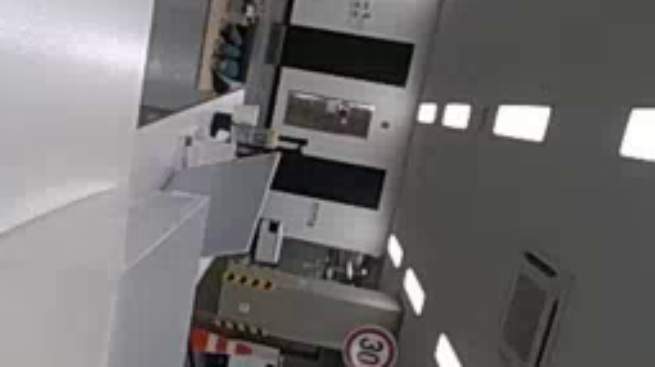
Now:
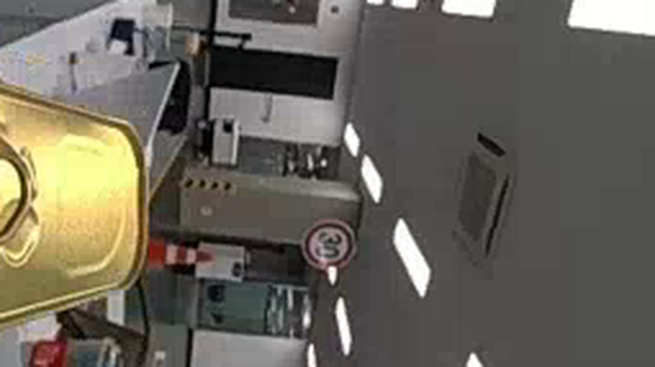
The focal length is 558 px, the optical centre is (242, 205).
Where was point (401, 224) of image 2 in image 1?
[443, 339]
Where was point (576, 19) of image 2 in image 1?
[629, 150]
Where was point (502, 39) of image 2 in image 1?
[553, 163]
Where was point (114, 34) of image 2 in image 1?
[215, 125]
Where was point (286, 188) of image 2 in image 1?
[326, 292]
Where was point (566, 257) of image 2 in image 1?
out of view
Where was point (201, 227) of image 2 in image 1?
[238, 322]
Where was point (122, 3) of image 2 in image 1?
[220, 101]
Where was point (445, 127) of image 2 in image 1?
[493, 244]
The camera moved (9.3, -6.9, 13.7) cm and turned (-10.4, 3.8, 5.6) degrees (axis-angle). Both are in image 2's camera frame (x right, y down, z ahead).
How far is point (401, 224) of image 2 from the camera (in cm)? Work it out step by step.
Match in image 1: (443, 339)
Lens distortion: small
Without the rotation = (443, 339) rotated by (10.4, -3.8, -5.6) degrees = (405, 216)
Disparity in y = 216 - 224 = -8 px, too small to triangulate
Depth ≈ 603.9 cm
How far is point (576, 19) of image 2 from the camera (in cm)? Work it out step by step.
Match in image 1: (629, 150)
Lens distortion: small
Without the rotation = (629, 150) rotated by (10.4, -3.8, -5.6) degrees = (579, 13)
Disparity in y = 13 - 19 = -6 px, too small to triangulate
Depth ≈ 299.0 cm
